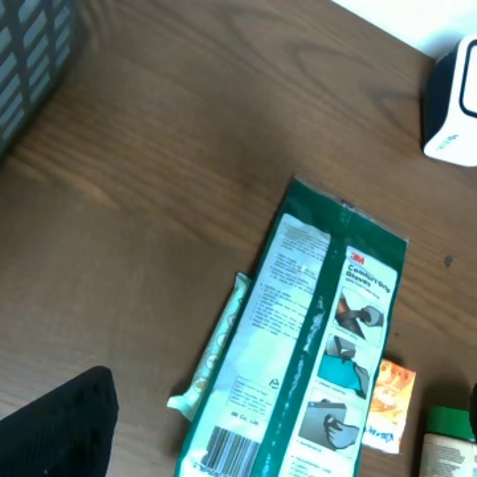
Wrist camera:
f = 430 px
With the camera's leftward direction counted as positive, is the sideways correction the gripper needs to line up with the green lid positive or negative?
negative
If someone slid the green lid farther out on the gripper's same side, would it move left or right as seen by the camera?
right
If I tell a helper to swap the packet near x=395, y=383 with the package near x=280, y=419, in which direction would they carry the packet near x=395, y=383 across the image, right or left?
left
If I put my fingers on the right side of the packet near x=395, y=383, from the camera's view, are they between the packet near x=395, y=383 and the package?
no
